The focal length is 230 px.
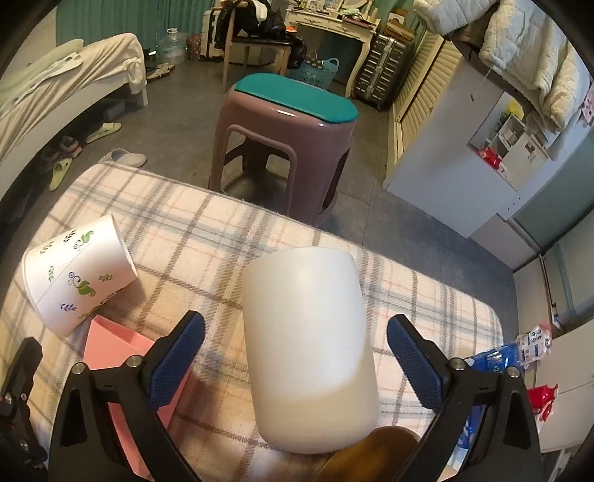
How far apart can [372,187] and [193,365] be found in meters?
1.11

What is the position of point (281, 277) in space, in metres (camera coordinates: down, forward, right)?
(0.014, 0.107, -0.007)

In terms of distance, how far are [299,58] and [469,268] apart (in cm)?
158.3

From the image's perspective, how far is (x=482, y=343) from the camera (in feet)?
0.60

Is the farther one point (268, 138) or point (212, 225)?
point (268, 138)

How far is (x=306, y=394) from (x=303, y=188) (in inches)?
19.47

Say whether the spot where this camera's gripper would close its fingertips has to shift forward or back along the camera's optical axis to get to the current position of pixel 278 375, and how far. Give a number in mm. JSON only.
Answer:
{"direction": "back", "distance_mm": 38}

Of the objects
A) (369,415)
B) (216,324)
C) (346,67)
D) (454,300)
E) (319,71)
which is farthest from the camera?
(346,67)

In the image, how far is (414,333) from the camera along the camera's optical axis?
8.8 cm

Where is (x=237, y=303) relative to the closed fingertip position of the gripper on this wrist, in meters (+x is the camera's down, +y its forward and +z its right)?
(0.003, 0.030, -0.044)

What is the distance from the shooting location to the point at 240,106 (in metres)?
0.43

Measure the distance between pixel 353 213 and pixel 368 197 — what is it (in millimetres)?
153

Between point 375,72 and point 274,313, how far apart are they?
2.04m

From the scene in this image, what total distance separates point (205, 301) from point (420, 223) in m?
1.12

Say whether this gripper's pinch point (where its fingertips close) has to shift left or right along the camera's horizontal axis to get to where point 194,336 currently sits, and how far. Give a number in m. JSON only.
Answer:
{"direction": "left", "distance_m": 0.050}

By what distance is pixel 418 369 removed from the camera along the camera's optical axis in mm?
74

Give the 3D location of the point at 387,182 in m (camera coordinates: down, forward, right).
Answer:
(-0.335, 1.052, 0.451)

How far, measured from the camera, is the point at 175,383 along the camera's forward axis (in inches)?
2.85

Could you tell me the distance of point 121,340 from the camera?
7.6cm

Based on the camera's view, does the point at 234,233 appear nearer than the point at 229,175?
Yes

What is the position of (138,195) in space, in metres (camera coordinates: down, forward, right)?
(-0.053, 0.184, -0.157)

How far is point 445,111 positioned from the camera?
2.043 ft

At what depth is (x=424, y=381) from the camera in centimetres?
6.7

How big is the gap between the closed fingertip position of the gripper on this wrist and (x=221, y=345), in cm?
6.2

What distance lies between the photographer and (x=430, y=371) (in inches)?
2.53

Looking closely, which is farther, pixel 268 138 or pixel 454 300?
pixel 268 138

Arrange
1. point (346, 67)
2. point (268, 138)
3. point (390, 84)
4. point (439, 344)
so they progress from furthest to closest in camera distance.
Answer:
point (346, 67), point (390, 84), point (268, 138), point (439, 344)
